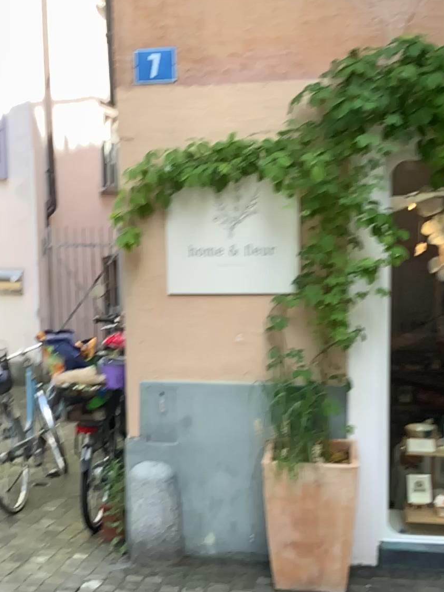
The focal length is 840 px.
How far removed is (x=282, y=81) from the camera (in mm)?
3996

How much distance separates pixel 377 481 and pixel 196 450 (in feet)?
2.99

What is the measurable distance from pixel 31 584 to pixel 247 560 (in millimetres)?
1091

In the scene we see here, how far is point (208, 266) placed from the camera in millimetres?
4125

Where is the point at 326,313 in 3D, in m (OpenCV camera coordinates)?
(0.49, 0.08, 4.00)

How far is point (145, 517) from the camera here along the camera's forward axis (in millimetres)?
4196

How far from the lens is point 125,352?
14.1 ft

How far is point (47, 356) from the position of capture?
4.56m

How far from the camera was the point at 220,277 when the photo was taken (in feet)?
13.5

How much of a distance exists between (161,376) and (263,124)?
52.3 inches

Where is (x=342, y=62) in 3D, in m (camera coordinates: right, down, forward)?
(0.53, -1.05, 3.85)

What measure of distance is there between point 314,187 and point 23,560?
92.2 inches

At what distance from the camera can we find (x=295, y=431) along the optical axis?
374cm

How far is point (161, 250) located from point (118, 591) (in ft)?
5.35

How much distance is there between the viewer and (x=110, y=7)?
161 inches

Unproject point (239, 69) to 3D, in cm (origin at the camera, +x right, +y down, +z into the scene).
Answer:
(8, -107, 402)

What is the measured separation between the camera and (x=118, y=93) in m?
4.12
